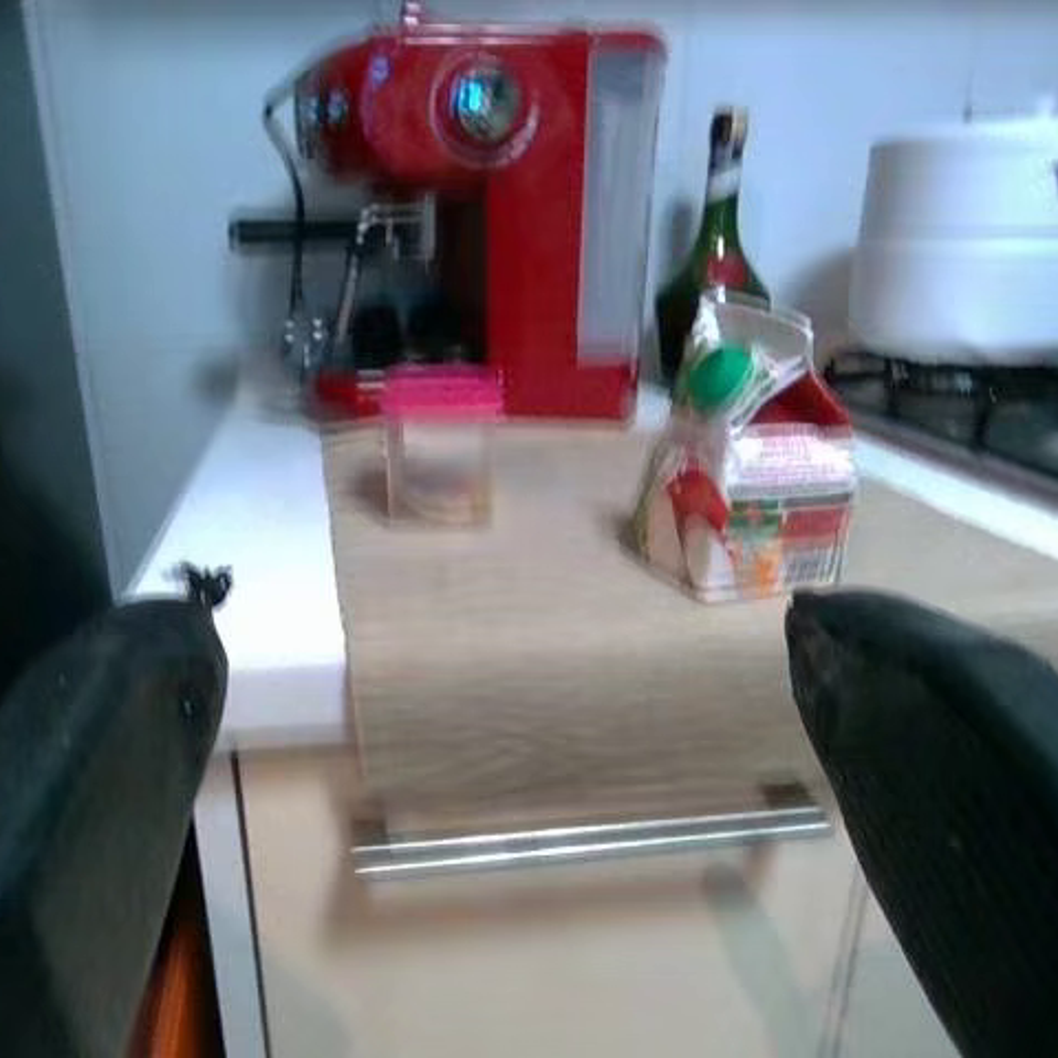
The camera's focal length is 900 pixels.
The carton vs the bottle, which is nearer the lens? Reply in plain English.

Of the carton and the bottle, the one in front from the camera's view is the carton.

For a 0.12m opening, is the carton narrow enough? True or false?

True.

how long is the thing, the carton
I need it in m. Reply in plain English.

The estimate for the length of the carton is 0.123m.

What is the direct line distance between the red coffee machine and the bottle in m? Reply in plain English.

Measured point to point, the red coffee machine and the bottle are 0.245m apart.

